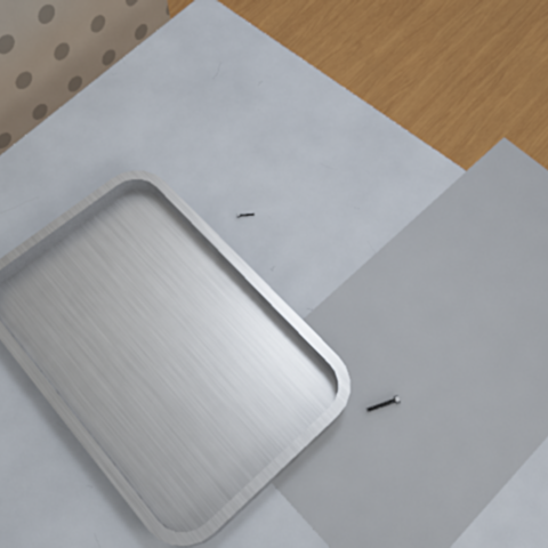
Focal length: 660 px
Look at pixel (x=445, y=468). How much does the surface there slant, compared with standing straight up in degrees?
About 90°
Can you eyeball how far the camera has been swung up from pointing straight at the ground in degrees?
About 24°
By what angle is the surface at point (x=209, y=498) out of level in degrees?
About 0°
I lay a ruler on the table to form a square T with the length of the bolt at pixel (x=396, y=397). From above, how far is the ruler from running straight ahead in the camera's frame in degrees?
About 19°
